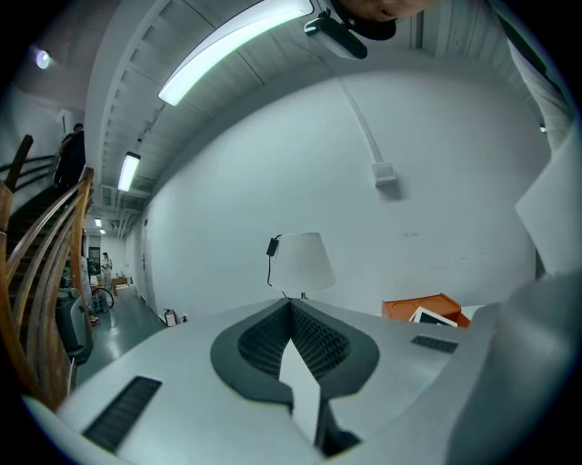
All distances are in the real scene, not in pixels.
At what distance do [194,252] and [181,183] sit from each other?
2.897 ft

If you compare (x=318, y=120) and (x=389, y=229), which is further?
(x=318, y=120)

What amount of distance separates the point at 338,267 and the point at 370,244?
0.540 ft

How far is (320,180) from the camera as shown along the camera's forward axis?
2.060 feet

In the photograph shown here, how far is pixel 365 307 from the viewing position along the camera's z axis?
19.74 inches

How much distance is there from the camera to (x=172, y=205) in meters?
1.366

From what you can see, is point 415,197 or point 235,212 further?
point 235,212

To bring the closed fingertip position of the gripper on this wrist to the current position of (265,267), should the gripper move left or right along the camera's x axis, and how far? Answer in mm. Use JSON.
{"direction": "left", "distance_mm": 146}

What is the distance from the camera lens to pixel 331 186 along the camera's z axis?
605 millimetres

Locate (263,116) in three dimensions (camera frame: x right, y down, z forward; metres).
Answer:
(-0.211, -0.867, 0.840)

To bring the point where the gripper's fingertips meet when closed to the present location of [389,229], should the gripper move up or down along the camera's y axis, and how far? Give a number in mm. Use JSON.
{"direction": "up", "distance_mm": 65}

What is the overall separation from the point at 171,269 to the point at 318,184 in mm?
1799

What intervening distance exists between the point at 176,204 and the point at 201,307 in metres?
1.153

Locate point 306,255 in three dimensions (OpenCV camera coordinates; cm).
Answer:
(4.2, 6.8, 39.1)

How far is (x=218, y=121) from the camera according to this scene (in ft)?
3.643

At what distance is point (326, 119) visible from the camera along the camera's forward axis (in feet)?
2.081

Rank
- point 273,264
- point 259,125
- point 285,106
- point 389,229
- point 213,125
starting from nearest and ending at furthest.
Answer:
point 273,264, point 389,229, point 285,106, point 259,125, point 213,125

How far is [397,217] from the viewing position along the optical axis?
47.7cm

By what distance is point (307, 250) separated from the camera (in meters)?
0.397

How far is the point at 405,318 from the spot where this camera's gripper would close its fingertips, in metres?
0.428

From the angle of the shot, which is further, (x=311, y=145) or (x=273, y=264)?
(x=311, y=145)

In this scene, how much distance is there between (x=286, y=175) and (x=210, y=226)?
2.284 ft

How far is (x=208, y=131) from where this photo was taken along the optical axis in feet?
3.824

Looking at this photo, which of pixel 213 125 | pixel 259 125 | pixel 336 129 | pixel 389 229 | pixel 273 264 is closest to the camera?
pixel 273 264

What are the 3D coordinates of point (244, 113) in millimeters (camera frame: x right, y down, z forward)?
(-412, -1034, 944)

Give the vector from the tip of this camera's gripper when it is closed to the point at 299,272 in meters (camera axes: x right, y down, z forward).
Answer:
(0.015, 0.059, 0.266)

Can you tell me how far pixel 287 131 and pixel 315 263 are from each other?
798mm
